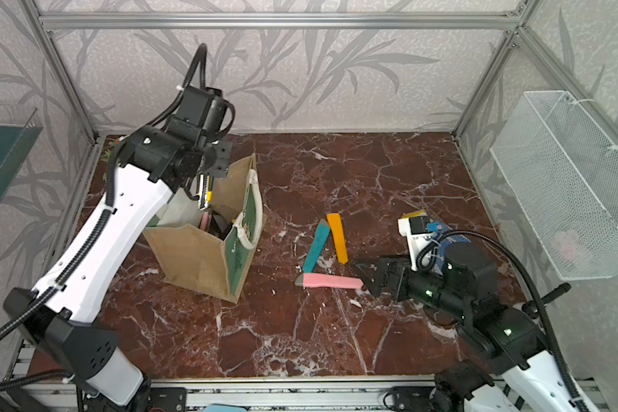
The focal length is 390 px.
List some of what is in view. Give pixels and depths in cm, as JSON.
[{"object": "pink utility knife lying crosswise", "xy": [304, 278], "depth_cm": 90.7}, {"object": "white wire mesh basket", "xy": [608, 225], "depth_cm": 60.8}]
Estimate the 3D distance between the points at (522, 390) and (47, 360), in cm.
86.1
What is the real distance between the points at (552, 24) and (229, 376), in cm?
106.0
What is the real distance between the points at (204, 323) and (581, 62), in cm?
98.3
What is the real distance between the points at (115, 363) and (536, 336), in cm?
58.7
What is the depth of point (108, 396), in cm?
60.7
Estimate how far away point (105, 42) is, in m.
1.027
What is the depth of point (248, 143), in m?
1.215
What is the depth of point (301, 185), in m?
1.109
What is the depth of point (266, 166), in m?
1.167
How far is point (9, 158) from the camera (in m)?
0.682
